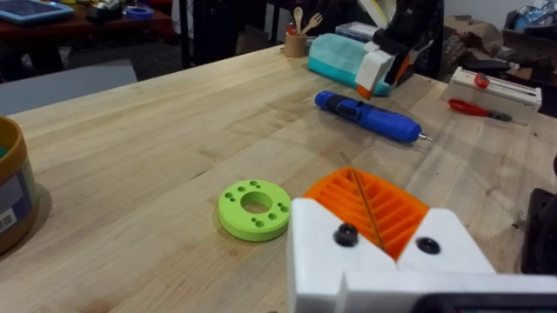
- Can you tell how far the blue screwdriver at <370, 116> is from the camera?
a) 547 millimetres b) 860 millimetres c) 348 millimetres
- a)
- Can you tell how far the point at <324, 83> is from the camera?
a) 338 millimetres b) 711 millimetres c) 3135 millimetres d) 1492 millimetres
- b)
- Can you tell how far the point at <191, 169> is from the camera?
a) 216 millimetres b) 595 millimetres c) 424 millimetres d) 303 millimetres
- c)
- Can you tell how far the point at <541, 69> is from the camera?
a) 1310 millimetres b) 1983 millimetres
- a)
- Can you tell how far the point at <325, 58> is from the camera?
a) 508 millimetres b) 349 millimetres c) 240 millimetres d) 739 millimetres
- d)
